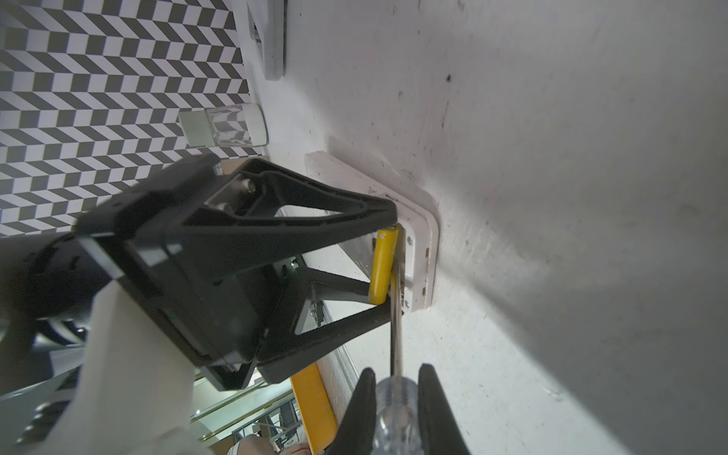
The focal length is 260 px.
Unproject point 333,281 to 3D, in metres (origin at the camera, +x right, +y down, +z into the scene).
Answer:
(-0.037, 0.025, 0.164)

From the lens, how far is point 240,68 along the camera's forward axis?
53.0 centimetres

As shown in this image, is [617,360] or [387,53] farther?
[387,53]

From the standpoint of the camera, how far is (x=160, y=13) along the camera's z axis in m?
0.439

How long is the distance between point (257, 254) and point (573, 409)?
118mm

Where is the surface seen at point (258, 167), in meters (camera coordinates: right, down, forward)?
(-0.073, -0.037, 0.139)

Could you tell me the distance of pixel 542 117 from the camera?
66 mm

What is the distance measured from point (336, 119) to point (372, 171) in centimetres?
5.4

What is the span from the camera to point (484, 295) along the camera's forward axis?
3.90 inches

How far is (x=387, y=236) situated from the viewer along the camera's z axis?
0.125 m

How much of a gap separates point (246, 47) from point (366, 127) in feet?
1.385

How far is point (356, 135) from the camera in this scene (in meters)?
0.155

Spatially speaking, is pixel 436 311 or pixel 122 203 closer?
pixel 122 203

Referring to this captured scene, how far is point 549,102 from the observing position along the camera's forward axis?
0.064 metres

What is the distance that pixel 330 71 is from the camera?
6.49 inches

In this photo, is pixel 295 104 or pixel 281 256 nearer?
pixel 281 256

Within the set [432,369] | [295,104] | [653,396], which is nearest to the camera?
[653,396]

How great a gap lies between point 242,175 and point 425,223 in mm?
94

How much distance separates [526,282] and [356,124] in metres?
0.123

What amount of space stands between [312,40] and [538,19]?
169 millimetres

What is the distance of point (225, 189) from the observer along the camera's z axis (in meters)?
0.112

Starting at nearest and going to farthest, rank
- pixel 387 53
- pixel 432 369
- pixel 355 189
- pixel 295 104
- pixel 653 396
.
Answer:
pixel 653 396
pixel 432 369
pixel 387 53
pixel 355 189
pixel 295 104

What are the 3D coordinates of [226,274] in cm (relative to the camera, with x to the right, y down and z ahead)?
(-6.2, 1.2, 9.5)
